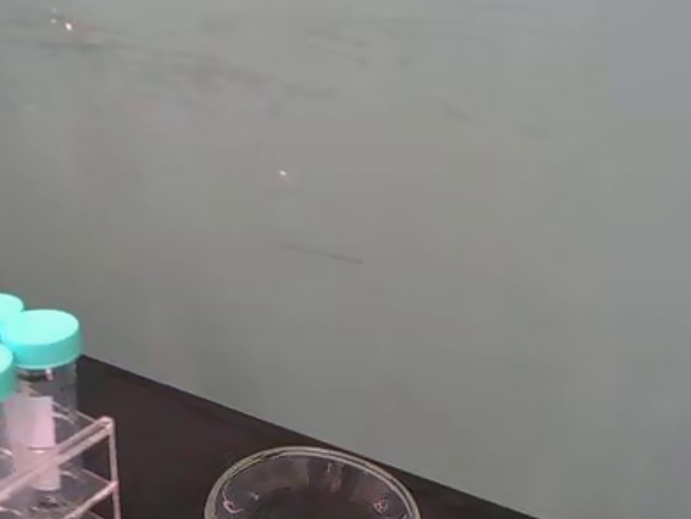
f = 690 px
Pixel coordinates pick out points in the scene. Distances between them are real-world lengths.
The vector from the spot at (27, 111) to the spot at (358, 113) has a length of 49.3 cm.
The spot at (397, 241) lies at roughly 77.6 cm from the camera.
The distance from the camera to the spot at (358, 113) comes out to 74.5 cm.
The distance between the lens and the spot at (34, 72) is 90.5 cm.
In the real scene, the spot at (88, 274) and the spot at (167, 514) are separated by 70.2 cm, point to point.
